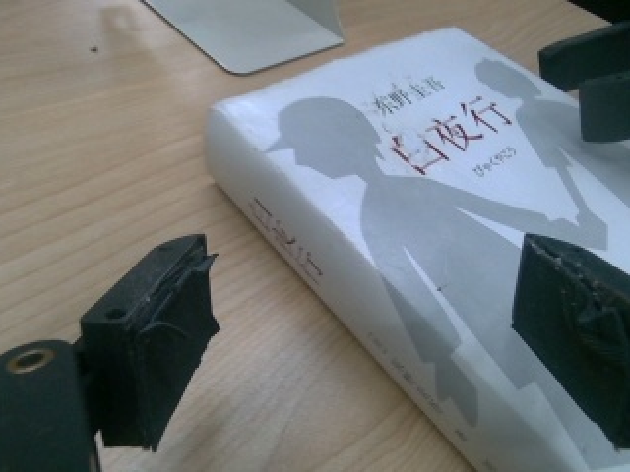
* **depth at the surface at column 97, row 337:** 64 mm.
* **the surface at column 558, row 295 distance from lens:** 80 mm.
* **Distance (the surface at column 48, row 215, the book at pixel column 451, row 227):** 146 mm.
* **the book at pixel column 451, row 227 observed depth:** 135 mm.
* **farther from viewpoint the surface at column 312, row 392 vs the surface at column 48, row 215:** The surface at column 48, row 215.
